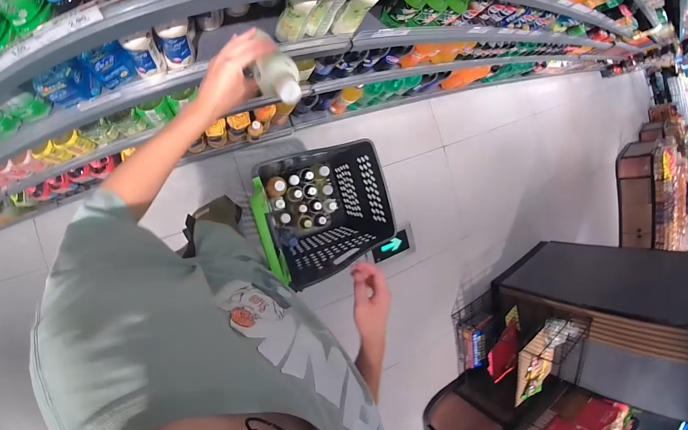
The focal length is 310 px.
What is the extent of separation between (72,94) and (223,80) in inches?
12.25

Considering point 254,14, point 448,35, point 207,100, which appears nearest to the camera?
point 207,100

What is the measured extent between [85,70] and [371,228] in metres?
1.095

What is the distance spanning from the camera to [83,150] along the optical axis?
26.24 inches

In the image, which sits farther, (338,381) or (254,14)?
(254,14)

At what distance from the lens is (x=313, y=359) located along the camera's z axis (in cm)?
31.8

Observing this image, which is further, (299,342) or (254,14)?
(254,14)

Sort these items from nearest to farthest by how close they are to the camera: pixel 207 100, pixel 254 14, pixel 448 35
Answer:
pixel 207 100
pixel 254 14
pixel 448 35

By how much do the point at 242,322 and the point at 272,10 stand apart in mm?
636

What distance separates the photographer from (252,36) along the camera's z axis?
16.37 inches

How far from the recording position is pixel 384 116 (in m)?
1.563

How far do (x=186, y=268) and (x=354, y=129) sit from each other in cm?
134.8

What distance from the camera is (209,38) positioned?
52.4cm

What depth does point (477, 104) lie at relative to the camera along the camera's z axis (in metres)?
1.885

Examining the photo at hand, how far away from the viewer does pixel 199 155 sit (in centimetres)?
119.4

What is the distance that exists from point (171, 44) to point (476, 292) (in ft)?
7.202

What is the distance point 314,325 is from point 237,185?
3.711 feet

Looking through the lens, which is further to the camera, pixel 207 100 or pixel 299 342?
pixel 207 100

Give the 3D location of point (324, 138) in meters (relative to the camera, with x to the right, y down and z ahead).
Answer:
(-0.097, -0.386, 1.509)

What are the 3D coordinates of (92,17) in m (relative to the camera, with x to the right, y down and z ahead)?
(-0.294, -0.231, 0.212)

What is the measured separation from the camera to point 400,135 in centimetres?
166.0

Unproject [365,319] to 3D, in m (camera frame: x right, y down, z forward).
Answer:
(0.038, 0.172, 0.483)

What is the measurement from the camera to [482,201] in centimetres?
203.1
